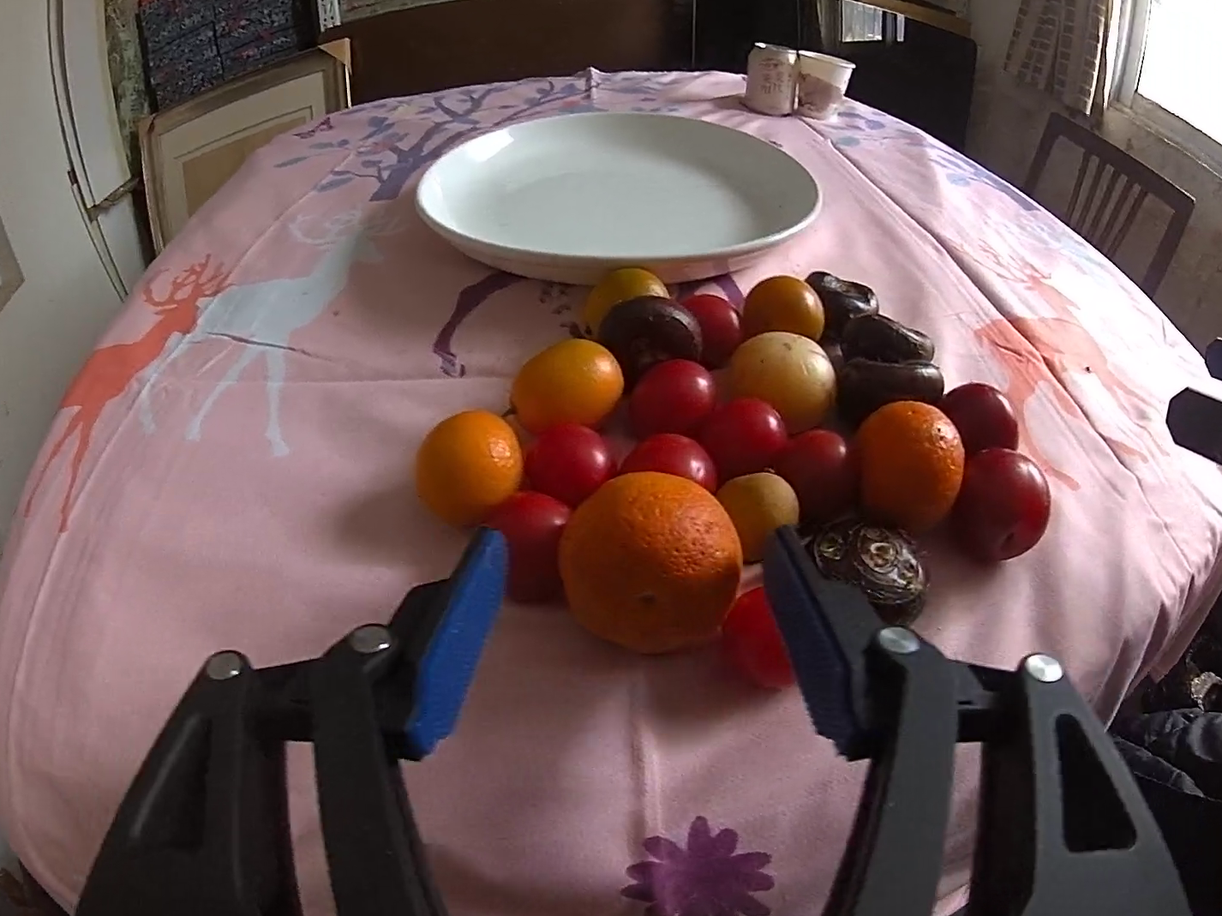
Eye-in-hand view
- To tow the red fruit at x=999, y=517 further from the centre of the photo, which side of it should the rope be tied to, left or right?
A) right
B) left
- A
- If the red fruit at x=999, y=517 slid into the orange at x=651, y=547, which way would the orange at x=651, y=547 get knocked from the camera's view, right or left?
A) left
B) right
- A
